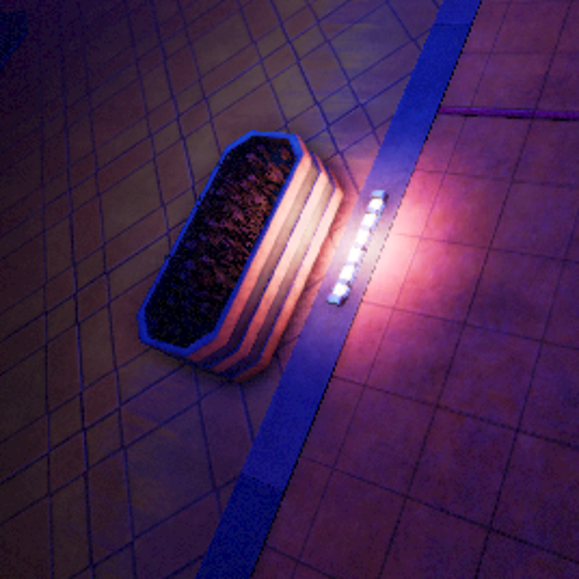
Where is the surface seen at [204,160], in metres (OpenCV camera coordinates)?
(-0.97, -1.60, 8.53)

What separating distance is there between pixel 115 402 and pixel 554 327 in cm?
449

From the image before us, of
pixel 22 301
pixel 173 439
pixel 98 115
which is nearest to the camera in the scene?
pixel 173 439

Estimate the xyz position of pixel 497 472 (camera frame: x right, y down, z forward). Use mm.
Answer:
(1555, 1313, 5110)

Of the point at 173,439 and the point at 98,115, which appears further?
the point at 98,115

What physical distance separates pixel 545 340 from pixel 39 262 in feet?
21.6

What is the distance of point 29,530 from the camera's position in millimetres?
7544

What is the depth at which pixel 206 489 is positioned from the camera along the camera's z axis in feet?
21.5

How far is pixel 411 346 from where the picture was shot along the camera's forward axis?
5.92 metres

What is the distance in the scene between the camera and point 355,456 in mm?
5837

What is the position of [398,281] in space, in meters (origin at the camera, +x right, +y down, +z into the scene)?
(1.02, -0.09, 6.26)

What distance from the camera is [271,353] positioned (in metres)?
6.59

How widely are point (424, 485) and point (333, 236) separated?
2569mm

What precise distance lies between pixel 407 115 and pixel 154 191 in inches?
134

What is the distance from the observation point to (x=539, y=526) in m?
4.81

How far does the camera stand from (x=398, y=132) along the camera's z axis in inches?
274

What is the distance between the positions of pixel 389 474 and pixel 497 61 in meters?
4.11

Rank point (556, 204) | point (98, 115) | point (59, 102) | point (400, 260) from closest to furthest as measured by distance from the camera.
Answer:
point (556, 204) < point (400, 260) < point (98, 115) < point (59, 102)

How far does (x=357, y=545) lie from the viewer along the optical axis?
5541 millimetres

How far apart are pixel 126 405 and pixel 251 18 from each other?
17.2 ft

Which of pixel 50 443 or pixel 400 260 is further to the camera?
pixel 50 443

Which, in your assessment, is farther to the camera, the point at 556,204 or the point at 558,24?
the point at 558,24

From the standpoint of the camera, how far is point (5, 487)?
26.2 ft
